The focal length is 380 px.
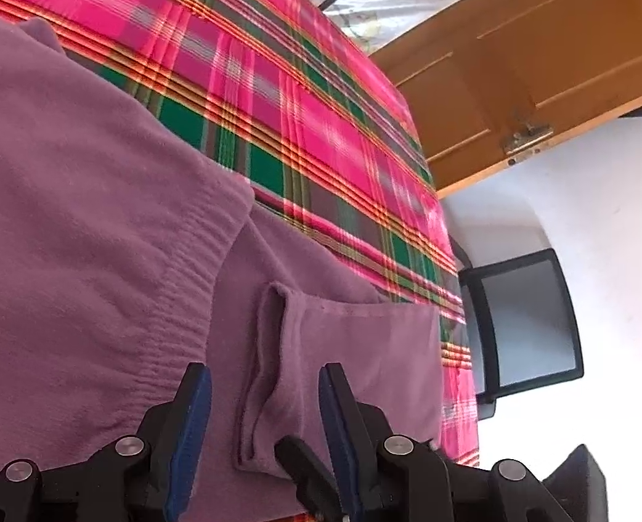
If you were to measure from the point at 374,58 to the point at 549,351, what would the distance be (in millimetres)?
1570

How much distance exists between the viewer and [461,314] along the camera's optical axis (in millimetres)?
522

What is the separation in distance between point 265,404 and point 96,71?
0.218m

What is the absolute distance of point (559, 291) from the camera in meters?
1.036

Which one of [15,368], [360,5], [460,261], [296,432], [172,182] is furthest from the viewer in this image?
[360,5]

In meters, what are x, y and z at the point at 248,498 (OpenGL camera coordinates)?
(-0.032, -0.115, -0.156)

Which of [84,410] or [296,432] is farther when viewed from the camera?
[296,432]

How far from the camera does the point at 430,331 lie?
0.302m

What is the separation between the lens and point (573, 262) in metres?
1.062

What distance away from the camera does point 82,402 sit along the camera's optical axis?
4.04 inches

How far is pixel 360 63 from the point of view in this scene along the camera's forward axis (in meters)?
0.613

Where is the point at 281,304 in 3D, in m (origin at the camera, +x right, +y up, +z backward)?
(-0.022, -0.024, -0.210)

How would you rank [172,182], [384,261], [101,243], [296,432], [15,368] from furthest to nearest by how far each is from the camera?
[384,261], [296,432], [172,182], [101,243], [15,368]

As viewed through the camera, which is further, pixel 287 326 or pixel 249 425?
pixel 287 326

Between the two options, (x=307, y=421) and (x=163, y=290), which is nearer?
(x=163, y=290)

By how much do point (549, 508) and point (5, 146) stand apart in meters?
0.199

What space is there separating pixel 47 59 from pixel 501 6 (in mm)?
1824

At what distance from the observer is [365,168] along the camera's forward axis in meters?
0.423

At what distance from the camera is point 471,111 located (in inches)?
47.61

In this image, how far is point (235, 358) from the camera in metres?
0.186

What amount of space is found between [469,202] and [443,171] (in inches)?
10.44

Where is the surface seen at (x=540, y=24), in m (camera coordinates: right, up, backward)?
(0.899, 0.920, -1.097)

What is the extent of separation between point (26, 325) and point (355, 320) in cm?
19.7
